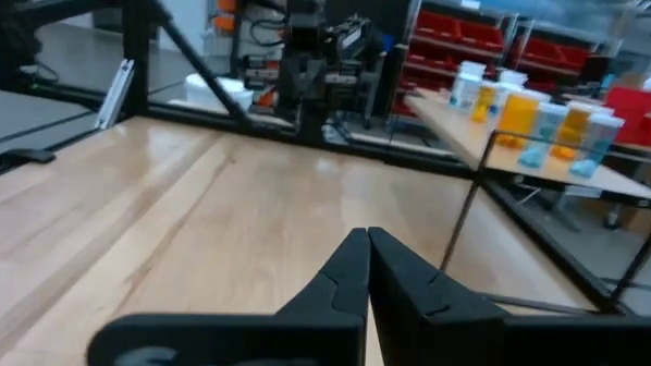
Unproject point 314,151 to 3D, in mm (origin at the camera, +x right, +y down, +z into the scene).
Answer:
(-23, -64, 733)

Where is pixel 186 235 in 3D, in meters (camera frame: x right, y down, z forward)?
(-0.152, 0.058, 0.388)

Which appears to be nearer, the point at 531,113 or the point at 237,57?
the point at 531,113

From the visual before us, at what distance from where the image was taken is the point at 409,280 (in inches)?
2.75

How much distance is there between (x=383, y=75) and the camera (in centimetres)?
442.4

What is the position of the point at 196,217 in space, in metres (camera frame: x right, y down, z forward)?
(-0.154, 0.041, 0.423)

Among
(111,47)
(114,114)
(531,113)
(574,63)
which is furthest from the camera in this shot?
(111,47)

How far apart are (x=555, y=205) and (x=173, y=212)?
344.8 cm

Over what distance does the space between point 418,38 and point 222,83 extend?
3.990 meters

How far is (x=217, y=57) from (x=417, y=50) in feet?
8.369

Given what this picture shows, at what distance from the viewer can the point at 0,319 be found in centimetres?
25.5

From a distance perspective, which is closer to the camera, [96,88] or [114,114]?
[114,114]

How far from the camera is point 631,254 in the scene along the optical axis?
2.555 m

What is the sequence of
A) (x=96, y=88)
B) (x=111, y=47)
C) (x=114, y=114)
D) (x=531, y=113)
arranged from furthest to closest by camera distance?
1. (x=111, y=47)
2. (x=96, y=88)
3. (x=114, y=114)
4. (x=531, y=113)

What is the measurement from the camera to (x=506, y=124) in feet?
1.359

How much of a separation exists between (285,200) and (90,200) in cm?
23.7

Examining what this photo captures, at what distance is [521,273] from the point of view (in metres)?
0.448

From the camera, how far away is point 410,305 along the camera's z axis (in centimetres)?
6.3

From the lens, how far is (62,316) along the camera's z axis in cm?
26.6

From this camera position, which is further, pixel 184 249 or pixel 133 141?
pixel 133 141

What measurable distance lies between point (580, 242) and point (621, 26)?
3217mm

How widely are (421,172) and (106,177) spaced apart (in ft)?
1.850

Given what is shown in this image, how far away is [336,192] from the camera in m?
0.570
